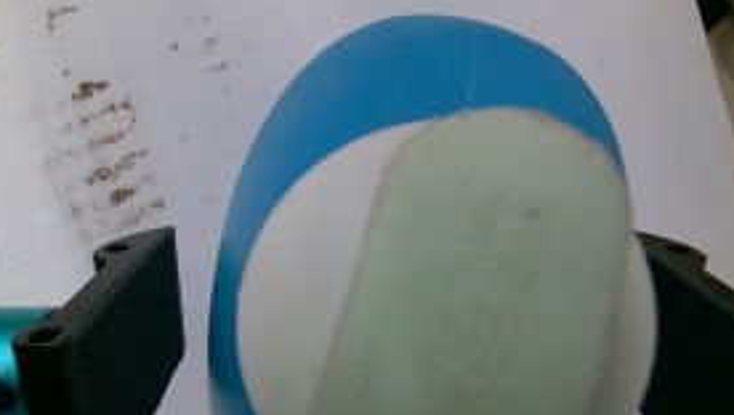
The point at (x=706, y=293) — depth?
=> 8.3 centimetres
does the point at (x=142, y=395) sit further than 20 centimetres away from the lens
=> Nope
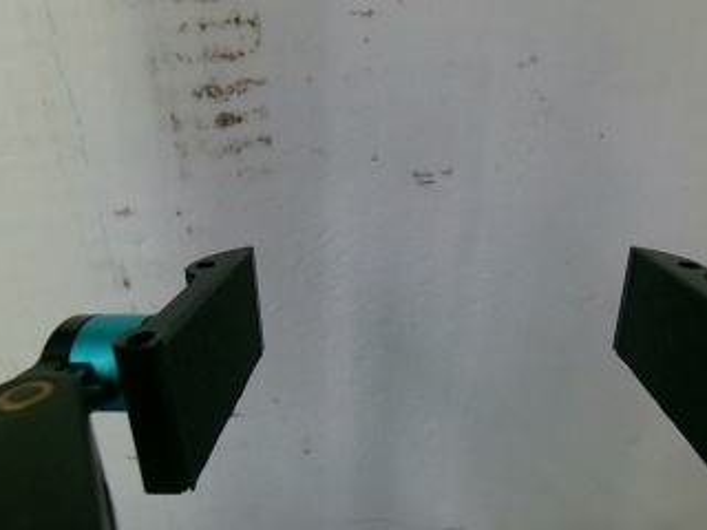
The point at (x=14, y=173) — depth?
=> 20.6 centimetres
does the point at (x=20, y=213) sit further than 50 centimetres away from the lens
=> Nope
